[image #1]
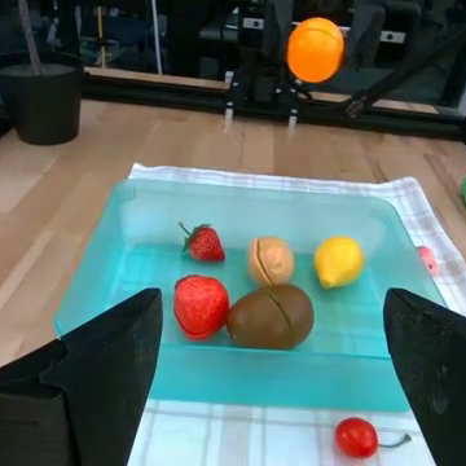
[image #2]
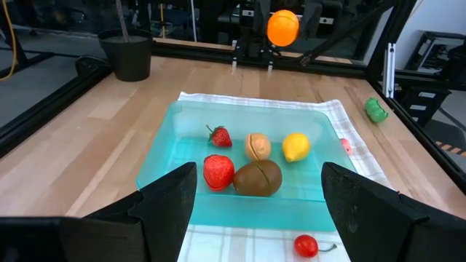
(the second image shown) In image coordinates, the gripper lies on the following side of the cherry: left.
